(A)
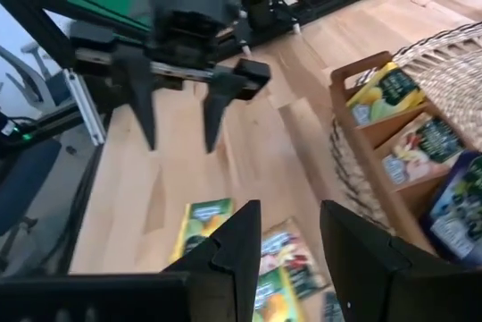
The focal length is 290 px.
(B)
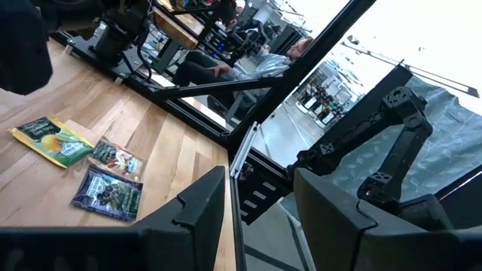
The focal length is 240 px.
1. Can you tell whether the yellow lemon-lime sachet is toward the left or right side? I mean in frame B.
Left
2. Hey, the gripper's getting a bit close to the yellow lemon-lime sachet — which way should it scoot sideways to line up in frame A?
Right
